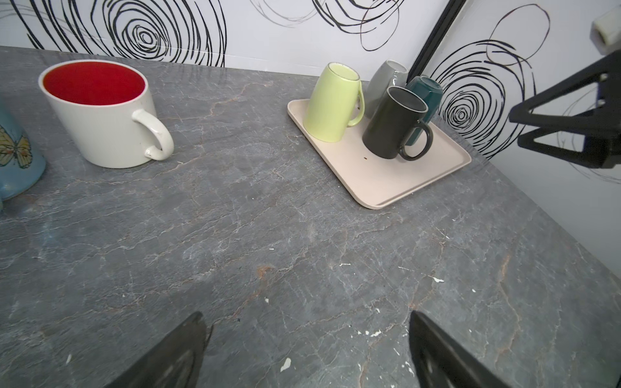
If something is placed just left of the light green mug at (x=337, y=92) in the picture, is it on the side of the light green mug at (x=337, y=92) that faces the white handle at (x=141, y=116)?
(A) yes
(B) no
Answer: (A)
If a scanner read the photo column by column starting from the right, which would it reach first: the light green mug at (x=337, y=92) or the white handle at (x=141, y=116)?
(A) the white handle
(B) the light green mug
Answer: (B)
